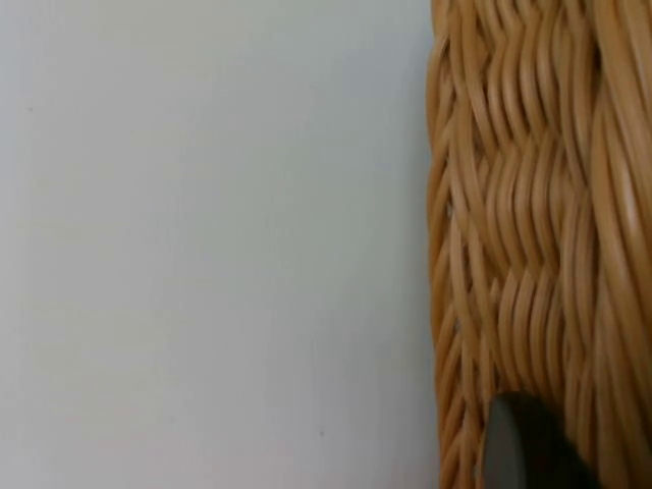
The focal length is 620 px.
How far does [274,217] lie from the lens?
0.646 ft

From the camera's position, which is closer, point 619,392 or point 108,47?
point 619,392

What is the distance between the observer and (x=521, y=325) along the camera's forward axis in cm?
12.0

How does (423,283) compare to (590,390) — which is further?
(423,283)

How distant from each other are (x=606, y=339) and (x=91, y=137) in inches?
5.45

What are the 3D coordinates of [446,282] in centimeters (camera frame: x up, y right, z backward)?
(-0.6, 2.7, -14.5)

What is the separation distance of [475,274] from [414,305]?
0.282 feet

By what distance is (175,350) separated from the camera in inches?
7.00

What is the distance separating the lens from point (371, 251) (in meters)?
0.212

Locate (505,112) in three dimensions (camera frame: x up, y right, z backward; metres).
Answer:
(0.029, 0.035, -0.126)

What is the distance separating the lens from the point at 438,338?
0.151 m

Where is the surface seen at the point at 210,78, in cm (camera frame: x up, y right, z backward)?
(5.3, -3.6, -19.0)

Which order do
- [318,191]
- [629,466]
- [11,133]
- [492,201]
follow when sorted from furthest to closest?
1. [318,191]
2. [11,133]
3. [492,201]
4. [629,466]

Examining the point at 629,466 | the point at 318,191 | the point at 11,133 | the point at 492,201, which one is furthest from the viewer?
the point at 318,191

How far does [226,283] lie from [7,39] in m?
0.087

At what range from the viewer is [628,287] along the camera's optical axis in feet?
0.306

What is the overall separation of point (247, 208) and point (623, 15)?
121 millimetres

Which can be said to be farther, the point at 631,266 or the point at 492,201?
the point at 492,201

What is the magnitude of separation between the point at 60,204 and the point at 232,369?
6.7cm

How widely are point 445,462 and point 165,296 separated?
8.8cm

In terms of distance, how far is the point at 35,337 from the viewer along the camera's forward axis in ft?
0.521

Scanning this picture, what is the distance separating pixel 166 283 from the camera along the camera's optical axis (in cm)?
17.8

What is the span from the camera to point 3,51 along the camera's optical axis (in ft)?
0.530
